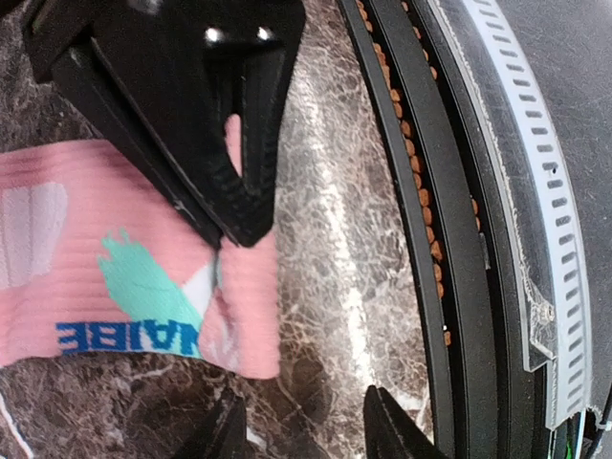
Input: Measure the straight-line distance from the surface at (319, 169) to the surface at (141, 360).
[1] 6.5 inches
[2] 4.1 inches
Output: [2]
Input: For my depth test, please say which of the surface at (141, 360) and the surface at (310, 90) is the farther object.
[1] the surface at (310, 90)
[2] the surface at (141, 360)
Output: [1]
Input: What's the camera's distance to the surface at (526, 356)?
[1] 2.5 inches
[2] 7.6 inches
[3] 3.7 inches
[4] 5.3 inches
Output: [4]
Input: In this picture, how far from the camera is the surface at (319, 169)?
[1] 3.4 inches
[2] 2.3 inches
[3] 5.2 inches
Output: [3]
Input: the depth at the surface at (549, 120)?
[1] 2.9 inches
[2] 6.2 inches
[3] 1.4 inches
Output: [2]
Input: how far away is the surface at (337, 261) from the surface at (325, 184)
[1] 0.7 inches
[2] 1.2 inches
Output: [2]
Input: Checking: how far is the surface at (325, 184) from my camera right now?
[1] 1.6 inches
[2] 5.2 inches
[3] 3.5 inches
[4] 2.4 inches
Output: [2]
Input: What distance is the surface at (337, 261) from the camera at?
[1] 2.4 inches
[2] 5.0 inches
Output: [2]
